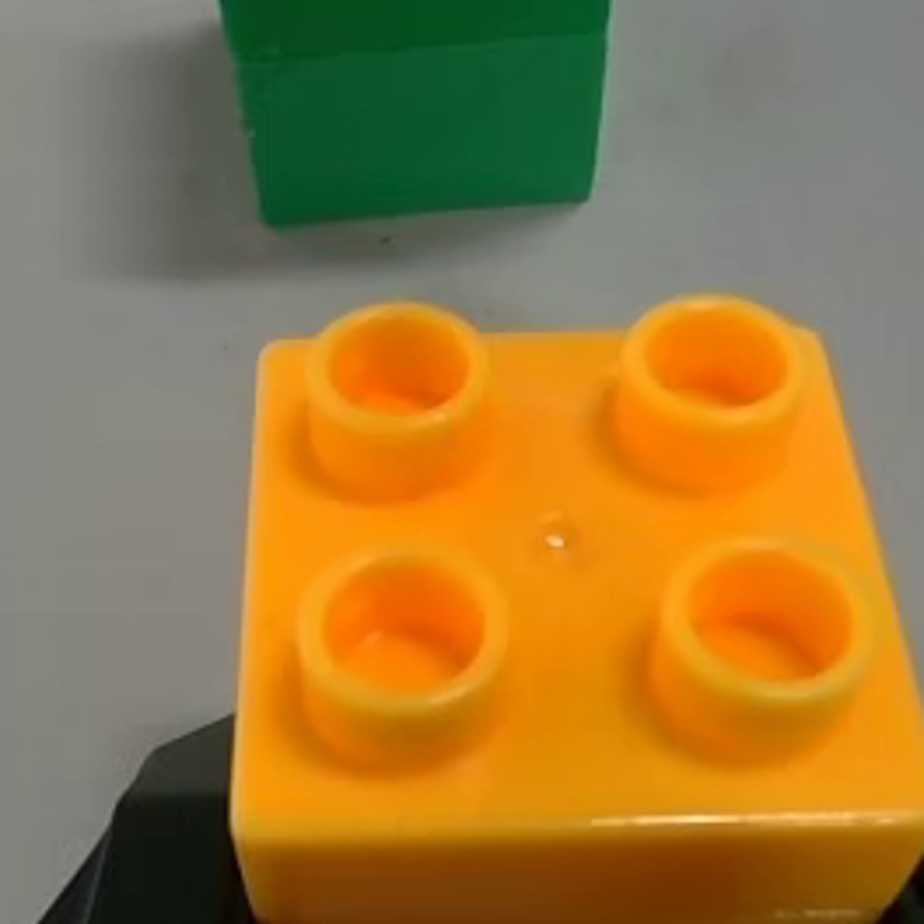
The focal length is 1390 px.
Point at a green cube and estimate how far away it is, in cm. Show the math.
Pixel: (407, 1)
Edges: (225, 28), (607, 28)
Apparent size = 607 - 225 = 382 px
Real size ≈ 3.1 cm
Distance = focal length × real size / apparent size = 1390 × 3.1 / 382 = 11.3 cm
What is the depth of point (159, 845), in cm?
7.4
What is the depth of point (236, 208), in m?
0.135
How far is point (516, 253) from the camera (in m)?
0.130
